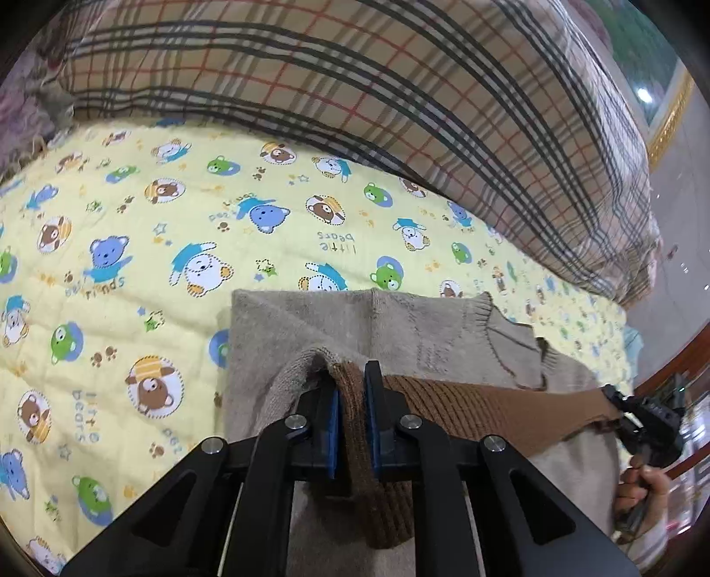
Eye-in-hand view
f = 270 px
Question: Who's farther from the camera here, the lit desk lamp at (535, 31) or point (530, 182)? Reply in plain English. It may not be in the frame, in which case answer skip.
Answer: skip

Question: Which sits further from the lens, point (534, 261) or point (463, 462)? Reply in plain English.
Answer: Looks like point (534, 261).

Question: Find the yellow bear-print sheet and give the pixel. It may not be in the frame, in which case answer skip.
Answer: (177, 222)

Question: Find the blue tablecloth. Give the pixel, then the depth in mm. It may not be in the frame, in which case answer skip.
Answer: skip

